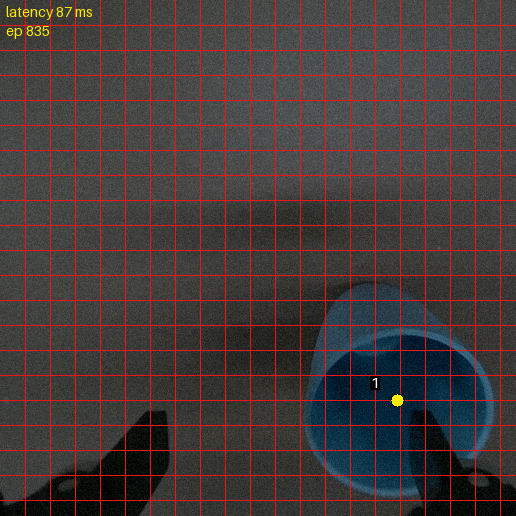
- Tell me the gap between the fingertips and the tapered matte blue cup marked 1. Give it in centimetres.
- 10.1cm.
